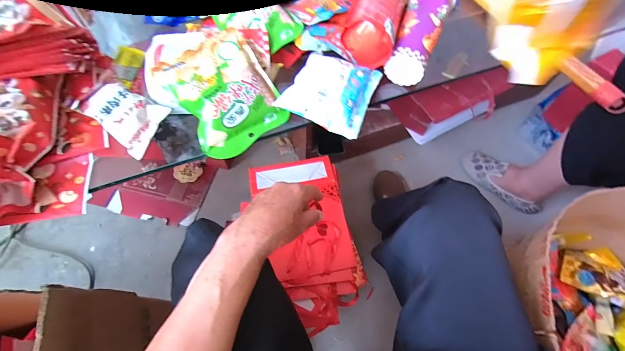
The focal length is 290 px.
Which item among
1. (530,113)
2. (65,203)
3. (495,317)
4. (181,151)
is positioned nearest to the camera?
(495,317)

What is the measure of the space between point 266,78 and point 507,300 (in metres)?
0.399

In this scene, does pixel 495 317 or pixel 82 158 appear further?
pixel 82 158

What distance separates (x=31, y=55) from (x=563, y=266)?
966 mm

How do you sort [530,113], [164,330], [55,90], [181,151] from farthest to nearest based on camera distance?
[530,113], [181,151], [55,90], [164,330]

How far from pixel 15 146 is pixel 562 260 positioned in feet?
3.116

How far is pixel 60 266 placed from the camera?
772 millimetres

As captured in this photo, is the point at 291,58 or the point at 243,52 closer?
the point at 243,52

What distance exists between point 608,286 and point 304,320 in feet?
1.880

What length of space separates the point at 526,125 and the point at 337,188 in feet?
2.483

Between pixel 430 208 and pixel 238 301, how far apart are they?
253 mm

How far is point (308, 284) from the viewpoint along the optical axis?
0.560 meters

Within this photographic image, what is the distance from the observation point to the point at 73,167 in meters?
0.371

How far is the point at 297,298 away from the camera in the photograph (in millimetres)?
553

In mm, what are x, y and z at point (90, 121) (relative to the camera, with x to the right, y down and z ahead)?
(-301, -73, 393)

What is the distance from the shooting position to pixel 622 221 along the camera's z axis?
52.6 centimetres

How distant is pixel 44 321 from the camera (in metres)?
0.343

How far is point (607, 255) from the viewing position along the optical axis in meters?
0.619

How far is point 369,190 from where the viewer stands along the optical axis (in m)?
0.891

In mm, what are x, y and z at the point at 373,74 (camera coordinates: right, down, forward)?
(90, -150, 431)

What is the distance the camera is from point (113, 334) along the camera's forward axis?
434 mm

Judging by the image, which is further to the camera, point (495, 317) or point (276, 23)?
point (276, 23)

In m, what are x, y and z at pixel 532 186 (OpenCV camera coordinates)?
(0.608, 0.031, 0.803)
